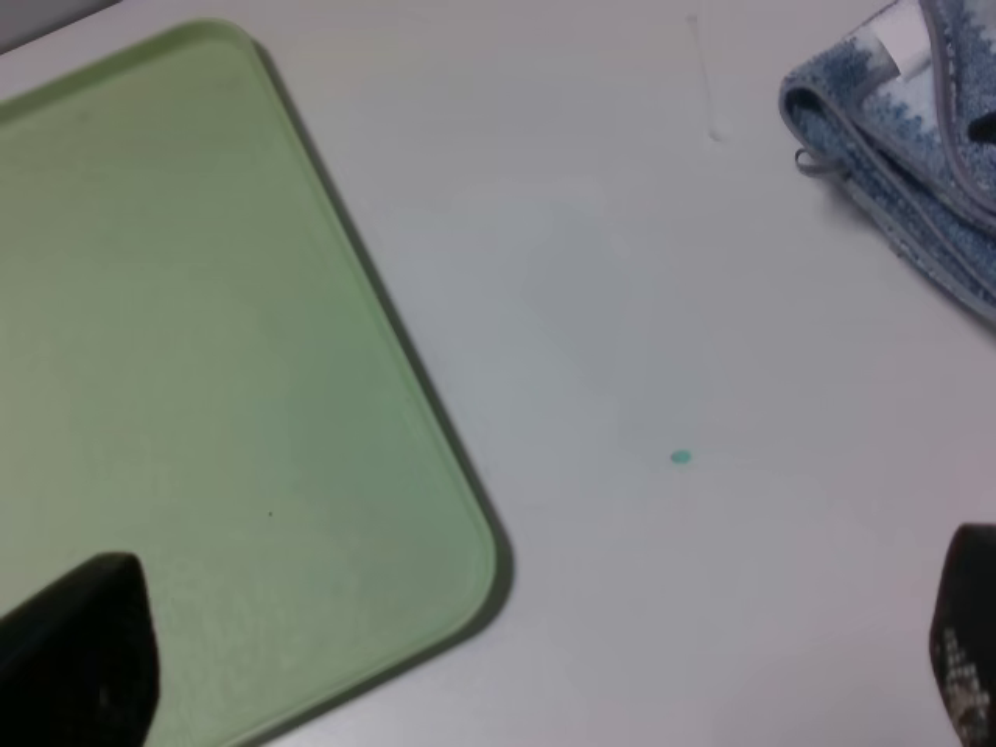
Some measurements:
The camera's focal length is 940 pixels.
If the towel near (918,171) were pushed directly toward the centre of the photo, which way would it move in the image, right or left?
Left.
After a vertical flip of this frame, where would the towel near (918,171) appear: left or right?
Right.
